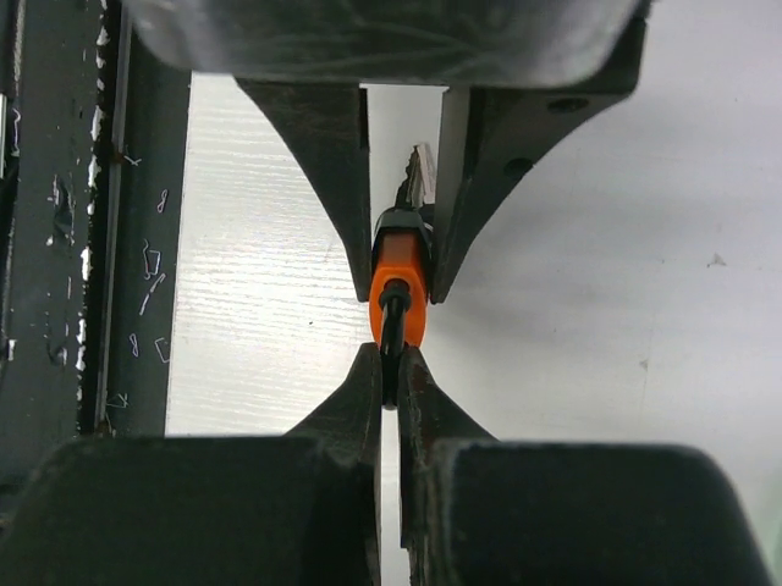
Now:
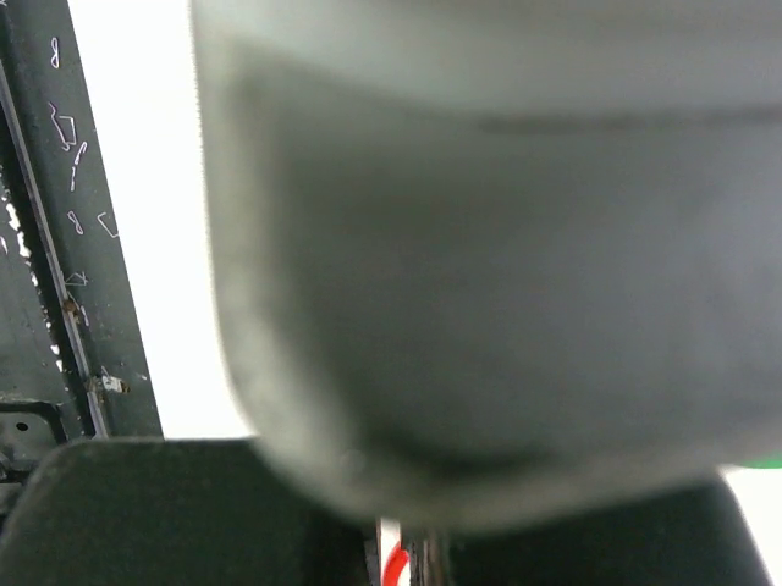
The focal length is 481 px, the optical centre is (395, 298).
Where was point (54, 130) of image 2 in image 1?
[142, 261]
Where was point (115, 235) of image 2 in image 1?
[166, 360]
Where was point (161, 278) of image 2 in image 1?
[198, 407]
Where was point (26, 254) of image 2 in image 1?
[80, 368]
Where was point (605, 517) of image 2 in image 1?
on the gripper
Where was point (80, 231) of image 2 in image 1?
[135, 353]
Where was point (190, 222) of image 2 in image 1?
[239, 353]
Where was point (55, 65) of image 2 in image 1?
[160, 210]
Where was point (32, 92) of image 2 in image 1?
[134, 229]
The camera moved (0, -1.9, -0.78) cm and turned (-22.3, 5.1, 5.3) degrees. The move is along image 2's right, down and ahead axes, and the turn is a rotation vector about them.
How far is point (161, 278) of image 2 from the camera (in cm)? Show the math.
In image 1: (198, 407)
Lens distortion: small
Without the rotation = (198, 407) rotated by (22.3, -5.1, -5.3) degrees = (153, 238)
Shift in y = 238 − 278 = -40 px
Pixels from centre = 238 − 298 = -60 px
Depth = (focal length × move down − pixels from centre × move ahead) ÷ shift = (481 × (-1.9) − (-60) × (-0.78)) ÷ (-40) = (-913.9 − 46.8) ÷ (-40) = -960.7 ÷ (-40) = 24.0 cm
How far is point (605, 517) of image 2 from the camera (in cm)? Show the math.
In image 1: it moves with the camera, so can't triangulate
Depth by eye ≈ 3.1 cm
